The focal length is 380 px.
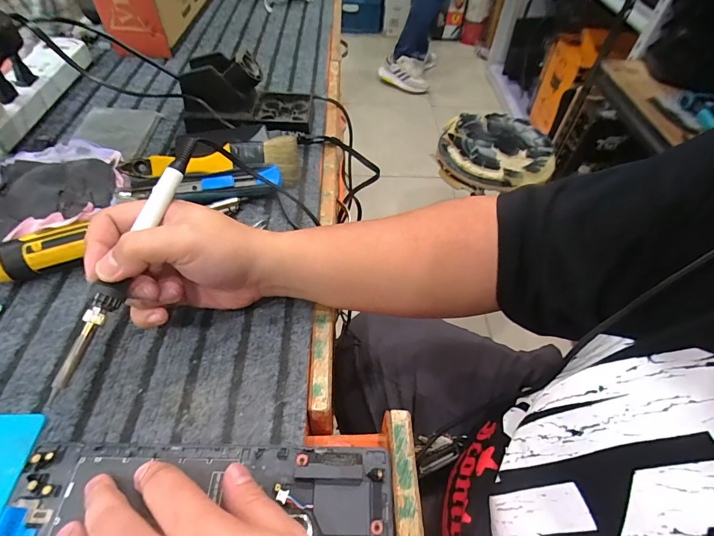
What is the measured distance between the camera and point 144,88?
59.5 centimetres

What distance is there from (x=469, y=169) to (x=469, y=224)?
29.56 inches

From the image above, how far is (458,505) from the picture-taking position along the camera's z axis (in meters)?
0.352

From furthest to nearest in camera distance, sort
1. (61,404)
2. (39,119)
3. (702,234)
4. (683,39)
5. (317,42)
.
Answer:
1. (683,39)
2. (317,42)
3. (39,119)
4. (61,404)
5. (702,234)

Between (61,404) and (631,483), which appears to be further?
(61,404)

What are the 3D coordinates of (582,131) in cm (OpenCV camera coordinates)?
(73.6, -44.5, 125.0)

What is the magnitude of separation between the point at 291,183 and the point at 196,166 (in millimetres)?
104

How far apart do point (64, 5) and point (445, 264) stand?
5.878 ft

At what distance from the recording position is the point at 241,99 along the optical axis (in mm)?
485

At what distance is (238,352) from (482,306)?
8.77 inches

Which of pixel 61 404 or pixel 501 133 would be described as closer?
pixel 61 404

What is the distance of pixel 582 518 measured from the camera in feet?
0.836

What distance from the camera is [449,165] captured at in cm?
104.6

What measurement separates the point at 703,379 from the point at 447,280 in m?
0.170

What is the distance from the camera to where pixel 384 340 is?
20.68 inches

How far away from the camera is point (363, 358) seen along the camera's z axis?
20.70 inches

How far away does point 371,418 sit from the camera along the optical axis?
0.492m

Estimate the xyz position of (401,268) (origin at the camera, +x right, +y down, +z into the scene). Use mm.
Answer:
(38, 0, 323)

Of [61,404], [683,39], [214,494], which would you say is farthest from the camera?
[683,39]

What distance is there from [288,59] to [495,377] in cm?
60.7

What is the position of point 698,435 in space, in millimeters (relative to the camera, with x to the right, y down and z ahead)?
(188, 92, 211)

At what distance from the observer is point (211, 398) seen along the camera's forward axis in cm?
29.3

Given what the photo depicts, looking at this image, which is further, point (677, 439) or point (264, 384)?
point (264, 384)
